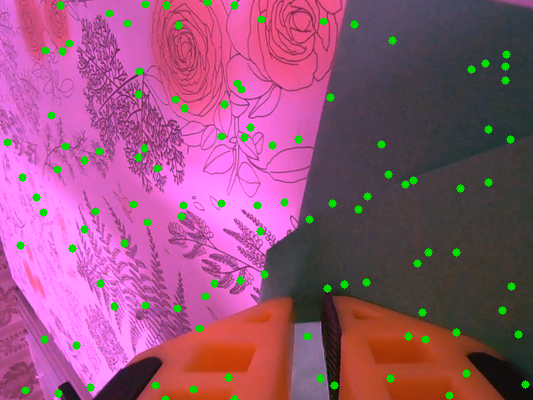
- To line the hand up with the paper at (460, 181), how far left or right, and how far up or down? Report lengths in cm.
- Right 2.4 cm, then up 4.3 cm.
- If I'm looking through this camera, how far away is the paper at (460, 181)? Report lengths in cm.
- 6.4 cm.
